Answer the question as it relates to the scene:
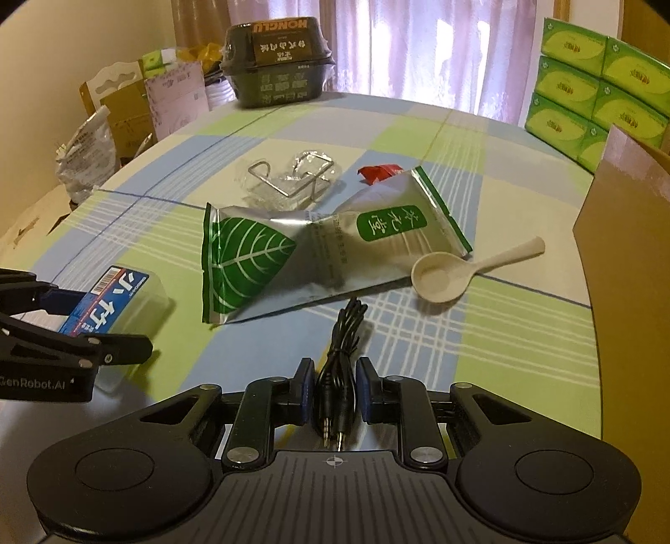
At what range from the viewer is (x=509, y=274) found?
0.216 metres

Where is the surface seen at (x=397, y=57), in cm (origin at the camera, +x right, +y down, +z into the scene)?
(28.2, -102.8, 108.8)

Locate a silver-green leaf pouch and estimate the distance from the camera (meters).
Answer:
[318,247], 0.182 meters

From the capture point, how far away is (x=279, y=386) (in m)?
0.095

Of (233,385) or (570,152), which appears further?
(570,152)

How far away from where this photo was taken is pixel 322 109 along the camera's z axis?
1.556ft

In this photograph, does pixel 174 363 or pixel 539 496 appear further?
pixel 174 363

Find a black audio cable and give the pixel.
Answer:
(348, 322)

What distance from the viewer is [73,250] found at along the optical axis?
10.02 inches

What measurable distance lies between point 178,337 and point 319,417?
114 millimetres

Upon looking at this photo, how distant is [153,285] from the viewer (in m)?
0.183

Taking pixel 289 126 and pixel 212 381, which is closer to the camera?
pixel 212 381

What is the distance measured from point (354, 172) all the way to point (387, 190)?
0.385ft

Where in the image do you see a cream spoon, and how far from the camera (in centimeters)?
(444, 276), 20.3 centimeters

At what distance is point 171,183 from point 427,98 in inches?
50.96

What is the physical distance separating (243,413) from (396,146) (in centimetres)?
37.5

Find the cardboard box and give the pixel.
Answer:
(620,251)

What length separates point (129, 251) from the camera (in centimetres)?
24.6

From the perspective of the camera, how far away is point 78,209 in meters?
0.314

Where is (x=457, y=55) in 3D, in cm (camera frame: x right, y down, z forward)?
(52.2, -99.1, 97.0)

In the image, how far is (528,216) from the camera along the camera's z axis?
0.268m
